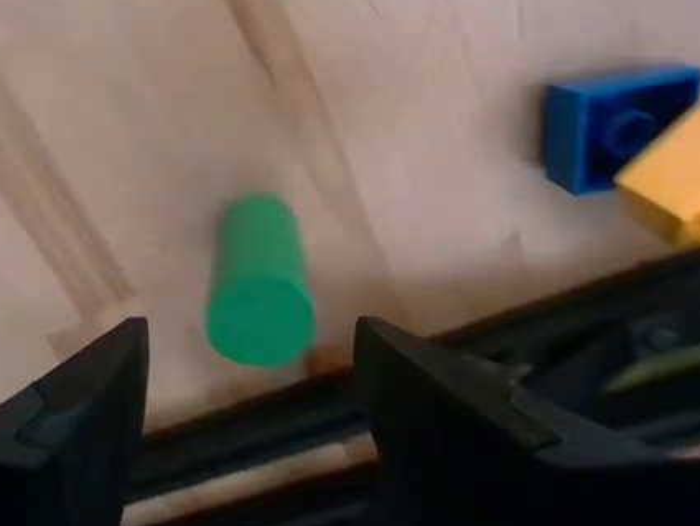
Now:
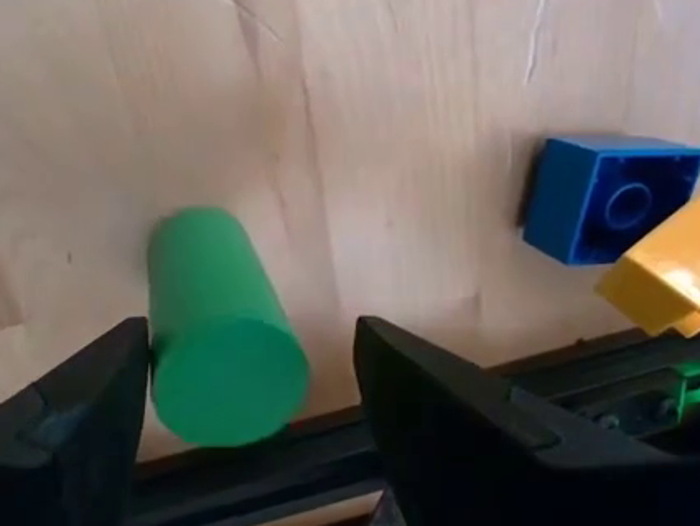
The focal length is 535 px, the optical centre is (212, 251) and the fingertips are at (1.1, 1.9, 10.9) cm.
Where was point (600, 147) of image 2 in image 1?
[587, 88]
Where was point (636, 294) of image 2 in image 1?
[644, 213]
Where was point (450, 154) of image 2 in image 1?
[458, 114]
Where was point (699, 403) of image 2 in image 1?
out of view
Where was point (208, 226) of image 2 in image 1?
[249, 211]
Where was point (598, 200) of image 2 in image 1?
[597, 134]
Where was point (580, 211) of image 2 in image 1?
[577, 148]
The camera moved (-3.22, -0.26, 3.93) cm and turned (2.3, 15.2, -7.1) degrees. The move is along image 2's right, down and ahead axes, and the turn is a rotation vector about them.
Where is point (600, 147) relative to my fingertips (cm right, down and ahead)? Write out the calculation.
In image 1: (587, 88)
Lens distortion: small
Corrected for the turn = (587, 88) rotated by (-2.3, -15.2, 7.1) degrees = (416, 164)
Parallax in x = 416 - 600 = -184 px
Pixels from centre = 416 - 212 = 204 px
Depth = (focal length * move right - pixels from centre * move ahead) / parallax = (535 * (-3.22) - 204 * 3.93) / (-184) = (-1722.7 - 801.72) / (-184) = -2524.42 / (-184) = 13.7 cm
Right of the camera ~ 10.1 cm
Down from the camera ~ -2.7 cm
From the fingertips = (right, down, depth) - fingertips = (10.1, -2.7, 13.7) - (1.1, 1.9, 10.9) = (9.0, -4.6, 2.8) cm
If I closed now, would that point be between the fingertips? no
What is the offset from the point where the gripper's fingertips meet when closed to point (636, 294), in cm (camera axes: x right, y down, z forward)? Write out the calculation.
In image 1: (644, 213)
Lens distortion: small
Corrected for the turn = (644, 213) rotated by (-2.3, -15.2, 7.1) degrees = (447, 276)
Parallax in x = 447 - 636 = -189 px
Pixels from centre = 447 - 212 = 235 px
Depth = (focal length * move right - pixels from centre * move ahead) / parallax = (535 * (-3.22) - 235 * 3.93) / (-189) = (-1722.7 - 923.55) / (-189) = -2646.25 / (-189) = 14.0 cm
Right of the camera = (x - centre x) * depth / focal length = (636 - 212) * 14.0 / 535 = 11.1 cm
Down from the camera = (y - centre y) * depth / focal length = (294 - 251) * 14.0 / 535 = 1.1 cm
From the fingertips = (right, down, depth) - fingertips = (11.1, 1.1, 14.0) - (1.1, 1.9, 10.9) = (10.0, -0.8, 3.1) cm
If I closed now, would that point be between the fingertips? no
